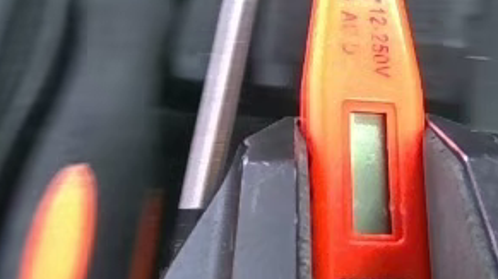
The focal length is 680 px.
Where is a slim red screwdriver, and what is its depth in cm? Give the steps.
Pixel: (361, 122)
Opposite edges: (301, 124), (425, 121)
Apparent size = √((425 − 301)² + (124 − 121)²) = 124 px
Actual size ≈ 1.7 cm
Depth = focal length × actual size / apparent size = 680 × 1.7 / 124 = 9.3 cm
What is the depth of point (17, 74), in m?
0.12
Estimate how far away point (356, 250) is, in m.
0.09
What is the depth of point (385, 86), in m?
0.10
